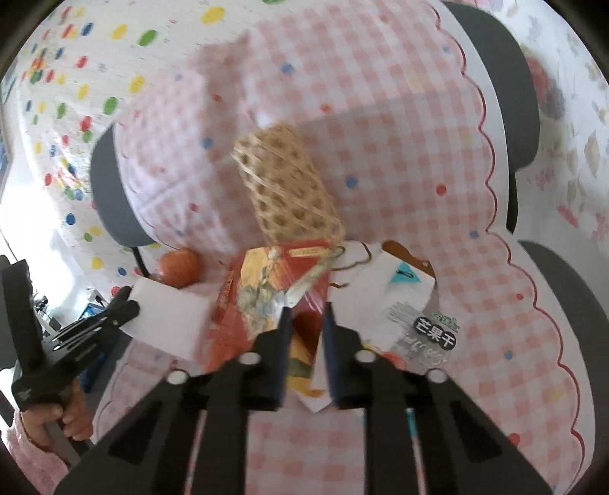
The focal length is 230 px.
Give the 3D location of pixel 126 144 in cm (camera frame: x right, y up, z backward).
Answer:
(-31.1, 19.6, -28.7)

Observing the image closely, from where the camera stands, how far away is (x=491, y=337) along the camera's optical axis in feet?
0.498

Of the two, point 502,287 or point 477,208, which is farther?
point 477,208

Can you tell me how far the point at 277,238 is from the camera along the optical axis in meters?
0.233

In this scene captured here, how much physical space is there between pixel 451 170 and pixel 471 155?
0.035 metres

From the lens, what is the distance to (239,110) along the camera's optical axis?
234mm

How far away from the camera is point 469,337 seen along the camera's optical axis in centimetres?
16.3

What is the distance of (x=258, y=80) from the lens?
21.4 cm

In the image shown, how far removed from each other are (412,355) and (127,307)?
0.267m

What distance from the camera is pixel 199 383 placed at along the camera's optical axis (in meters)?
0.070

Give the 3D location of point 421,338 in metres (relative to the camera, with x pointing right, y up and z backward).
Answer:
(0.096, -0.066, -0.166)

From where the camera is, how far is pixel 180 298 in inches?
8.49

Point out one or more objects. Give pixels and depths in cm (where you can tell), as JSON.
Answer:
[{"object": "bamboo basket", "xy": [286, 190], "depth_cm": 20.7}, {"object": "red snack bag", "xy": [267, 293]}]

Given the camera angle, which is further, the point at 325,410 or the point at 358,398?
the point at 325,410

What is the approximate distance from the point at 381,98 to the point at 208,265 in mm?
374

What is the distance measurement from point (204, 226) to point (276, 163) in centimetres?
18.5

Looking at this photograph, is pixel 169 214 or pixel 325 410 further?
pixel 169 214

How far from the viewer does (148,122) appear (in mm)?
259
